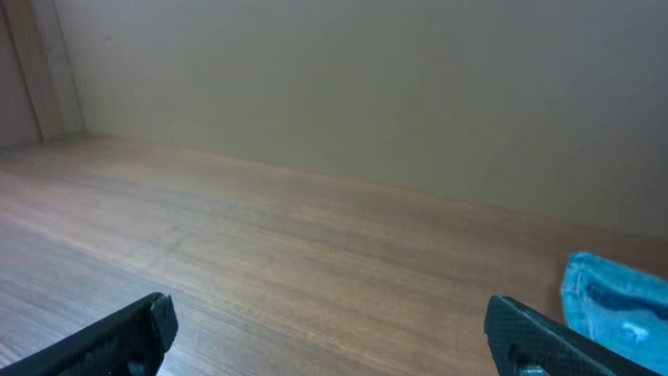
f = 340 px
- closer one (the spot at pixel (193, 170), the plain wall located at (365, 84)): plain wall located at (365, 84)
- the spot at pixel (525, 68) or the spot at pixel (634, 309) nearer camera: spot at pixel (634, 309)
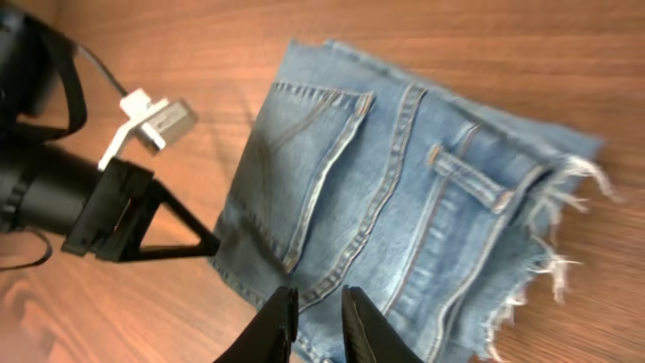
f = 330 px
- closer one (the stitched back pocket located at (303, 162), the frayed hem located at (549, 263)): frayed hem
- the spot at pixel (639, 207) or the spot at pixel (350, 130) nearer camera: spot at pixel (639, 207)
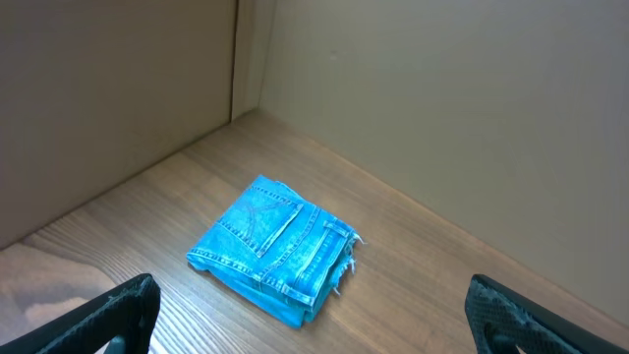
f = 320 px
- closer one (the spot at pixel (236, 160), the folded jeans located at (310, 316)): folded jeans located at (310, 316)
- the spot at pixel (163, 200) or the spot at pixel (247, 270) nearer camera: spot at pixel (247, 270)
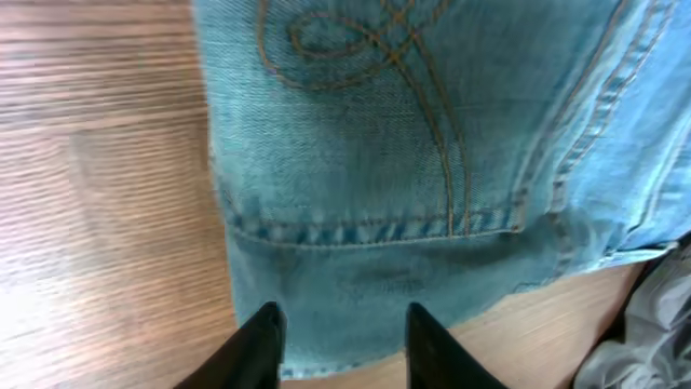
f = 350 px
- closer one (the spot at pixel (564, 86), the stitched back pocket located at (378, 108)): stitched back pocket located at (378, 108)
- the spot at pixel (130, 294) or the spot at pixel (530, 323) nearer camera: spot at pixel (130, 294)
